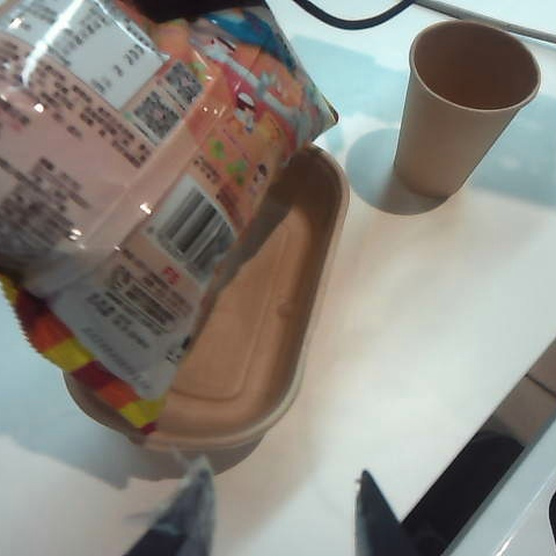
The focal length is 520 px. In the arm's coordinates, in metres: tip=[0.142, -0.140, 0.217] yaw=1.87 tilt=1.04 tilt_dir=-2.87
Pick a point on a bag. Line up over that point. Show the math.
Bag: pixel (107, 174)
Spot straight below the gripper: (291, 554)
Error right in the image ≈ -0.059 m
Error up in the image ≈ 0.091 m
Image right, in the arm's axes = (cos(yaw), sin(yaw)) = (cos(1.87), sin(1.87)) = (-0.295, 0.956)
Image up, in the arm's axes = (-sin(yaw), cos(yaw)) = (-0.956, -0.295)
Move = error right × image right + error up × image up = -0.059 × (-0.295, 0.956) + 0.091 × (-0.956, -0.295) = (-0.070, -0.083) m
Target = tip + move = (0.142, -0.140) + (-0.070, -0.083) = (0.072, -0.223) m
Length of the move = √((-0.070)² + (-0.083)²) = 0.109 m
Lined up before moving (within 0.02 m)? 0.109 ≥ 0.02, so no
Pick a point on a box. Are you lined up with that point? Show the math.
Box: pixel (280, 336)
Spot straight below the gripper: (291, 554)
Error right in the image ≈ -0.012 m
Error up in the image ≈ 0.110 m
Image right, in the arm's axes = (cos(yaw), sin(yaw)) = (cos(1.87), sin(1.87)) = (-0.295, 0.956)
Image up, in the arm's axes = (-sin(yaw), cos(yaw)) = (-0.956, -0.295)
Move = error right × image right + error up × image up = -0.012 × (-0.295, 0.956) + 0.110 × (-0.956, -0.295) = (-0.102, -0.044) m
Target = tip + move = (0.142, -0.140) + (-0.102, -0.044) = (0.040, -0.184) m
Length of the move = √((-0.102)² + (-0.044)²) = 0.111 m
Lined up (within 0.02 m)? 0.111 ≥ 0.02, so no
